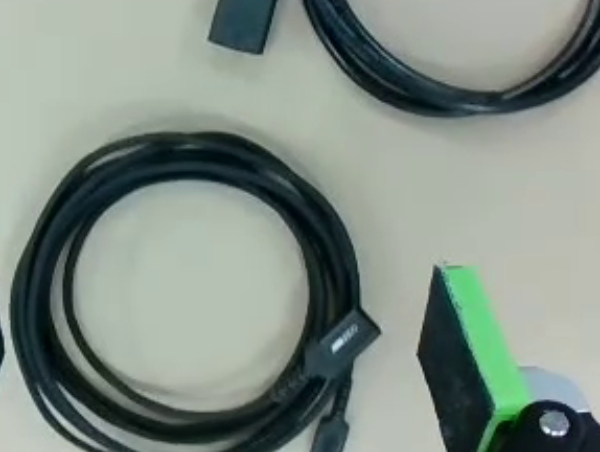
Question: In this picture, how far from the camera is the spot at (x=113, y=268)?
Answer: ~326 mm.

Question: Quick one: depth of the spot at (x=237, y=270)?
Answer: ~330 mm.

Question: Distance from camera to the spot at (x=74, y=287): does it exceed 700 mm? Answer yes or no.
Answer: No.

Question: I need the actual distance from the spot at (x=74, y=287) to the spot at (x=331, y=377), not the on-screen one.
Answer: ~120 mm.

